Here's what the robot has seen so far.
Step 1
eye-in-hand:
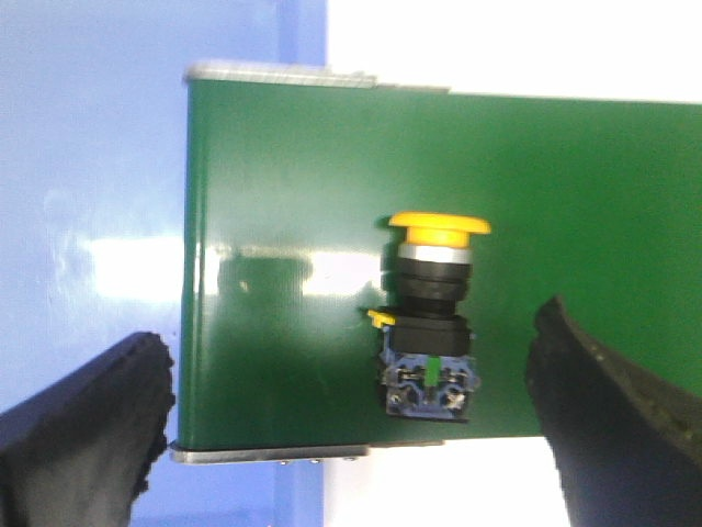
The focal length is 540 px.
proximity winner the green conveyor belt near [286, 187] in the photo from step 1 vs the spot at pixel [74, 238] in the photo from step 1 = The green conveyor belt near [286, 187] in the photo from step 1.
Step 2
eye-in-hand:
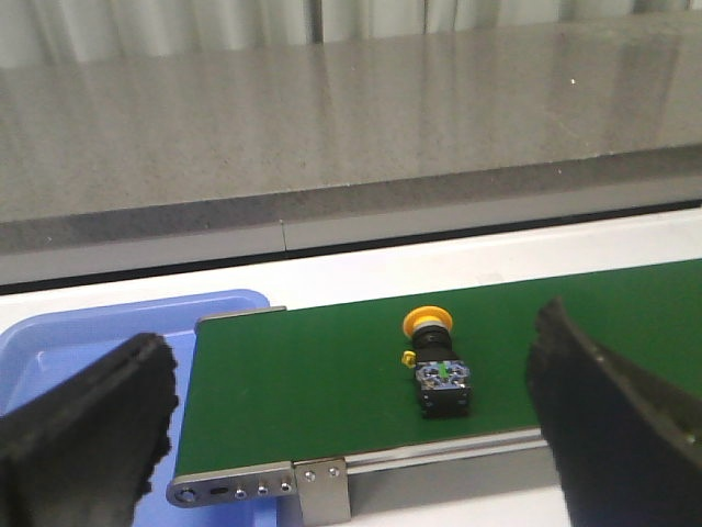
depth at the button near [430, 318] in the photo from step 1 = 8.1 inches.
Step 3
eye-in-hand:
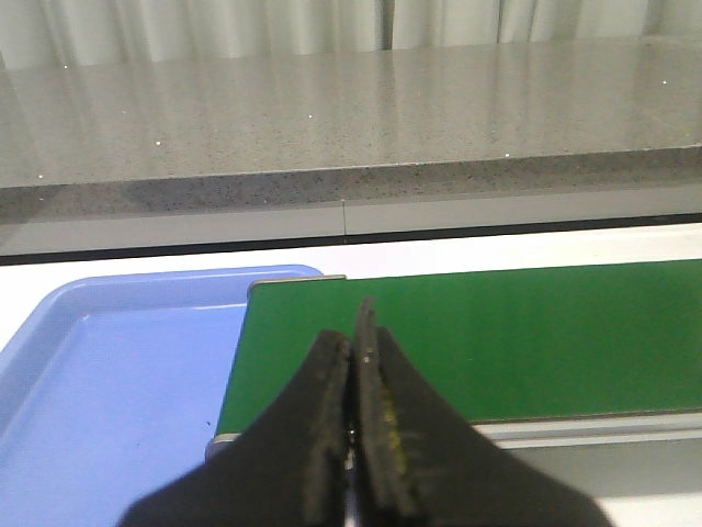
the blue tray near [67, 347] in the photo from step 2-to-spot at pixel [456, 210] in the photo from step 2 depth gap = 3.9 inches.
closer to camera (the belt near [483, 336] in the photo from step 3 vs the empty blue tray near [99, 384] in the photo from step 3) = The belt.
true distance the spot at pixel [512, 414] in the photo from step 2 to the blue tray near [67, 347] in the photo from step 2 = 17.1 inches.
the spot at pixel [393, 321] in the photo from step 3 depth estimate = 15.3 inches.
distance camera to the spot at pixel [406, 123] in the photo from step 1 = 9.1 inches.
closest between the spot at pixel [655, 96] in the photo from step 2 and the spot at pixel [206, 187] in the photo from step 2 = The spot at pixel [206, 187] in the photo from step 2.
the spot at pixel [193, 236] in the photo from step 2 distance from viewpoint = 24.4 inches.
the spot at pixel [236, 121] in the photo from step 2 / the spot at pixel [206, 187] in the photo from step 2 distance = 7.9 inches.
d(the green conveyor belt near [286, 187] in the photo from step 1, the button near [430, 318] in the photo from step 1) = 3.1 inches.
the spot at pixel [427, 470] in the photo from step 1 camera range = 11.8 inches.
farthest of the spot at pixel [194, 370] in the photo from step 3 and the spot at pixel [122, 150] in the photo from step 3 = The spot at pixel [122, 150] in the photo from step 3.
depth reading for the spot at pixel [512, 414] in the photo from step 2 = 14.7 inches.
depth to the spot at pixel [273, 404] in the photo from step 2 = 15.5 inches.
